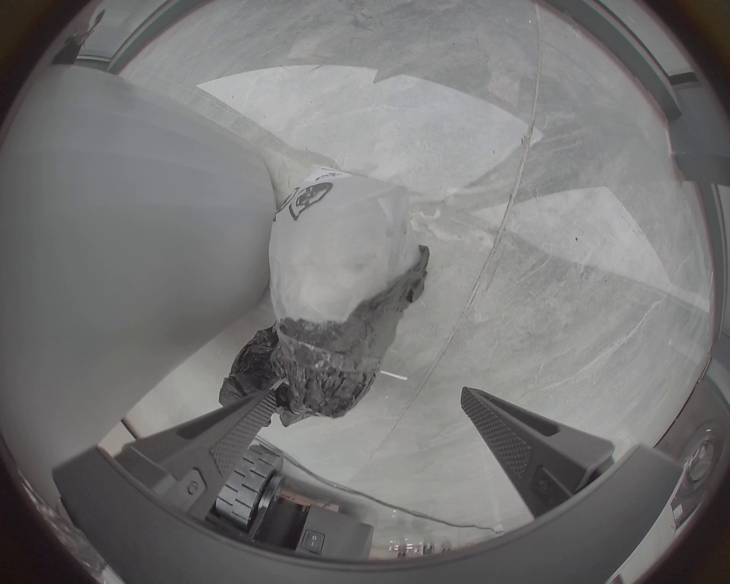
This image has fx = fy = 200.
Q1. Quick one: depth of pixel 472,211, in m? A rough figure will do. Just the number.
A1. 0.12

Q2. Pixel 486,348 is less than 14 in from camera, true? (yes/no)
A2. yes

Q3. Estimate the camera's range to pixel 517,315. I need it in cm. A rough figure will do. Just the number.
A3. 14

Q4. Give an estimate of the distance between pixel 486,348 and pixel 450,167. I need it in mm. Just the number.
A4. 150

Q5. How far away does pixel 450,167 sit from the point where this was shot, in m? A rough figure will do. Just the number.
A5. 0.12

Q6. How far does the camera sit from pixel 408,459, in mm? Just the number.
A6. 230

